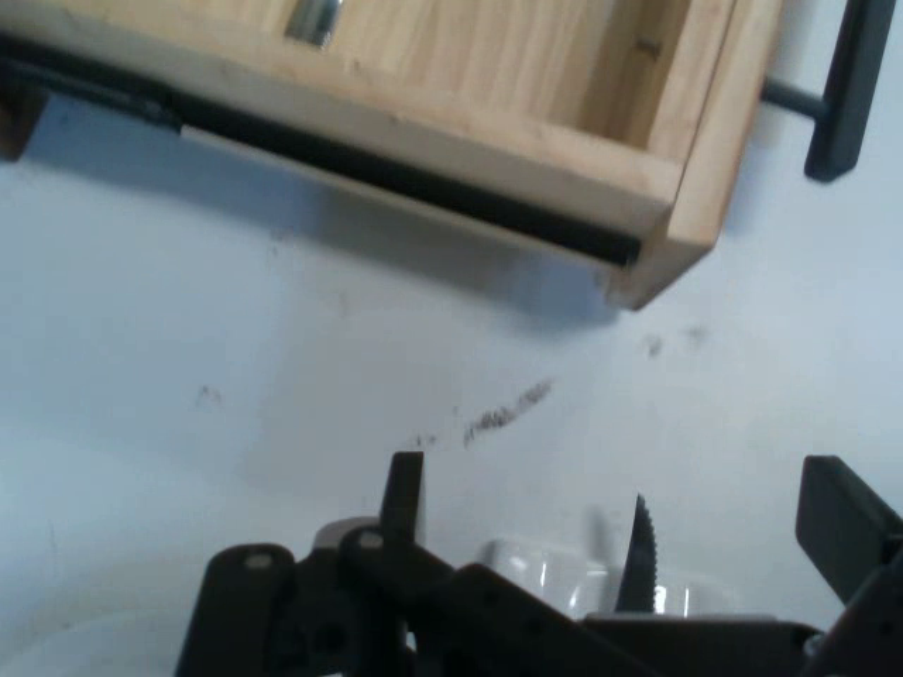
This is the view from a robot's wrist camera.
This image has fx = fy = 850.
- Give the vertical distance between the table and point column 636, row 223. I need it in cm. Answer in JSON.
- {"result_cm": 9.2}
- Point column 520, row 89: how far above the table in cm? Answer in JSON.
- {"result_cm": 2.8}
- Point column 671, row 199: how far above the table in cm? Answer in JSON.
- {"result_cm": 11.5}
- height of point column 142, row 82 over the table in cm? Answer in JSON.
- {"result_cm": 8.3}
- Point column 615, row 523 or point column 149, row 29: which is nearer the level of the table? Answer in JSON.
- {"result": "point column 615, row 523"}
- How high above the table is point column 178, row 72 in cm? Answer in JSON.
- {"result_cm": 9.8}
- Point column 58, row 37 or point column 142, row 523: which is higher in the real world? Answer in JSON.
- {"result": "point column 58, row 37"}
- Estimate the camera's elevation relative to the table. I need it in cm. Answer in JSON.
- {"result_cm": 37.7}
